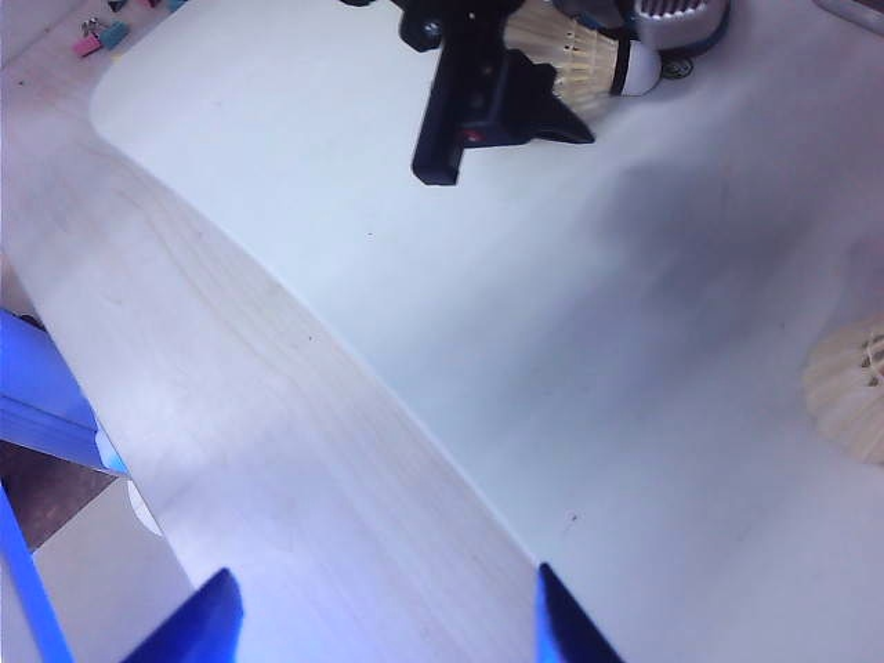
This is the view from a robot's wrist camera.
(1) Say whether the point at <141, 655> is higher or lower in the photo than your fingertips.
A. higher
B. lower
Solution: B.
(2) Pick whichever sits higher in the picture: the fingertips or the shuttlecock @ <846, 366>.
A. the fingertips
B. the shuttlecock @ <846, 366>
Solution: B.
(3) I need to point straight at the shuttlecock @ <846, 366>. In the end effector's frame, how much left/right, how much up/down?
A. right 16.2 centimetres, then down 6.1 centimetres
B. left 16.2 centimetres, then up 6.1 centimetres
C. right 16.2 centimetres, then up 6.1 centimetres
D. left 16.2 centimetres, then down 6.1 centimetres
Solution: A.
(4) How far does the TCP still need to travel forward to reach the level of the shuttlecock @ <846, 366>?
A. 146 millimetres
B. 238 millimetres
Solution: A.
